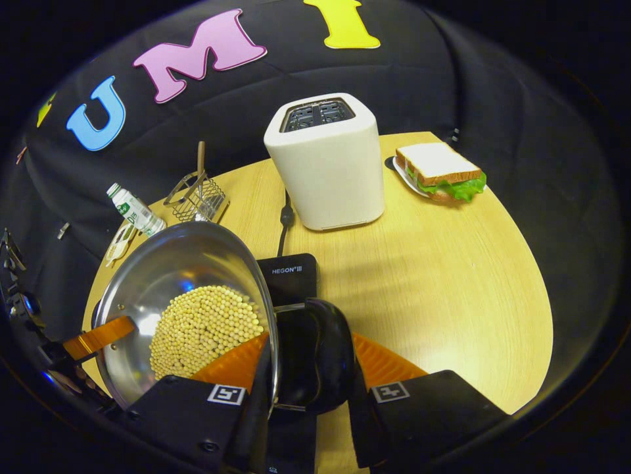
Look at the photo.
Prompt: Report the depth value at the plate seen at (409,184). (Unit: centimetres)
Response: 30.5 cm from the camera.

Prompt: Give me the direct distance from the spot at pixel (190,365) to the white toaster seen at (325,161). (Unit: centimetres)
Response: Just about 26.6 cm.

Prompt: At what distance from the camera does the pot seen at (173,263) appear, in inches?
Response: Its depth is about 7.8 in.

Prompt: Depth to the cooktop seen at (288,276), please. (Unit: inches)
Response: It's about 8.3 in away.

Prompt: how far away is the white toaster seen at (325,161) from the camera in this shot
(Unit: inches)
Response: Looks like 7.9 in.

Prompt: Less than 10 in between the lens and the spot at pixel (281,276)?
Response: yep

